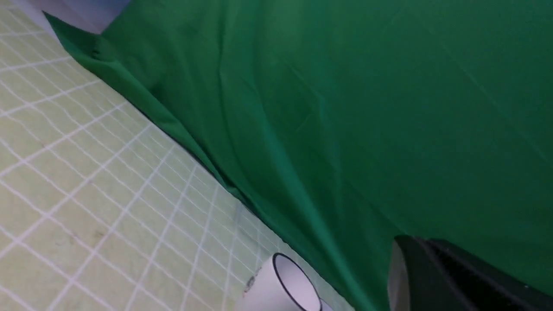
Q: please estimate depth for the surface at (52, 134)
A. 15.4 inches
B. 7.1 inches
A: A
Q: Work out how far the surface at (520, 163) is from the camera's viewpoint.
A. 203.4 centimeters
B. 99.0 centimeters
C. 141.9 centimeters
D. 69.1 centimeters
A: D
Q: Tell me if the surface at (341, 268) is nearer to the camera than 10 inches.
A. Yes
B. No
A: B
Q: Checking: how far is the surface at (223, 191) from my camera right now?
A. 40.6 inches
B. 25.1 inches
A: B
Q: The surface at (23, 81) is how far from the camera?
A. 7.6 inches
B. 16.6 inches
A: B
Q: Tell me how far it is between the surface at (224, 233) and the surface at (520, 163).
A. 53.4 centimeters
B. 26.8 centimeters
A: A
